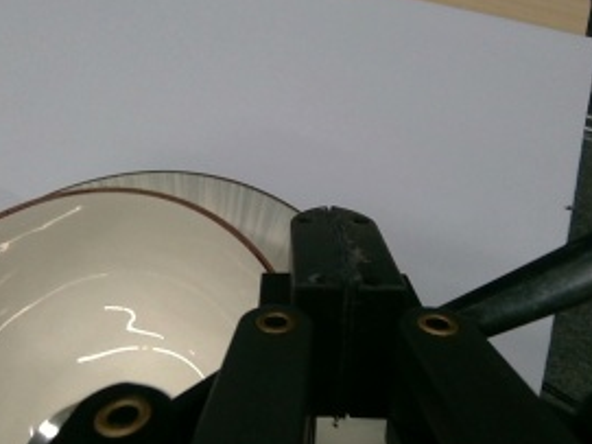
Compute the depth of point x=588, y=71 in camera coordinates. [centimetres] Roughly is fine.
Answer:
26 cm
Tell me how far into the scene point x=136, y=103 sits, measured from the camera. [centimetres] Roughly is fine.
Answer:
25 cm
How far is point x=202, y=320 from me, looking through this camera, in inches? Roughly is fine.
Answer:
6 in
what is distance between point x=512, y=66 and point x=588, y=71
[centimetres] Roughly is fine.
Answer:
4 cm
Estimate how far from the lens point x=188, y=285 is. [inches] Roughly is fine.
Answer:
6 in
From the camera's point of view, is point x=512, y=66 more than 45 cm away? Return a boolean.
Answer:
false
